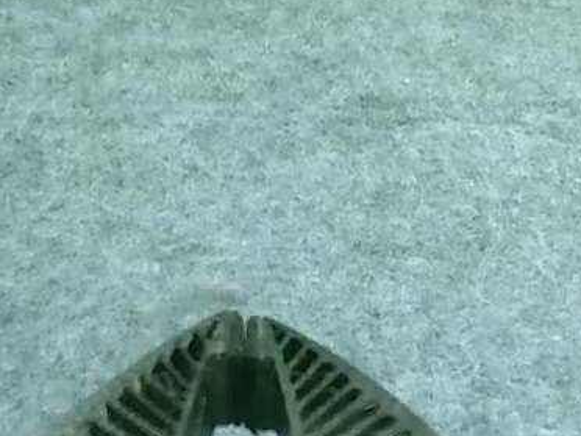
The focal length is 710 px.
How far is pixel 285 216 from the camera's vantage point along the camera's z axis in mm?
199

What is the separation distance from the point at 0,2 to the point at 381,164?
12.9cm

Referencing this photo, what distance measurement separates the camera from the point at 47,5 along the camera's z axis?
21.9 cm

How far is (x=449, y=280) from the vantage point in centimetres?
19.7

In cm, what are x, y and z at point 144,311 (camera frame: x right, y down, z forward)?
(-3.8, 2.4, 18.4)

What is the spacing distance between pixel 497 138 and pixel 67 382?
14.1 centimetres

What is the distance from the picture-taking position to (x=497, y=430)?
18.4 centimetres

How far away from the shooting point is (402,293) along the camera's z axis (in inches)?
7.64

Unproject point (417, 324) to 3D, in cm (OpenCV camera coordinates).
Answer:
(3.4, 2.8, 19.1)

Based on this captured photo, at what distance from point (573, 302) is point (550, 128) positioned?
0.181ft

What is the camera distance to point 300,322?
0.19 meters

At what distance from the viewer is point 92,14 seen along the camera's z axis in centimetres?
22.0

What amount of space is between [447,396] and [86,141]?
121 mm

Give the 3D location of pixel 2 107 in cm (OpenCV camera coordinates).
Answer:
(-8.4, -3.2, 20.4)

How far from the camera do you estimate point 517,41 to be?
23.4 centimetres

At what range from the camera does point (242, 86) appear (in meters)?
0.22

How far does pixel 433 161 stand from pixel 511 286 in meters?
0.04

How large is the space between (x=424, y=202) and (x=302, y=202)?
0.117 feet
